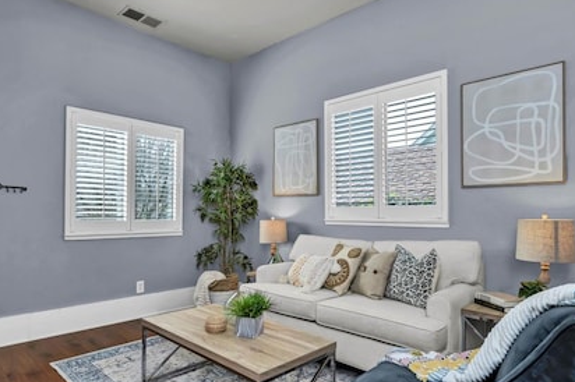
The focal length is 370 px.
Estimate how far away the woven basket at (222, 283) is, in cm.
430.9
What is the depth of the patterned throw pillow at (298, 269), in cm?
342.6
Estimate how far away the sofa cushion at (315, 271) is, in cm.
317.3
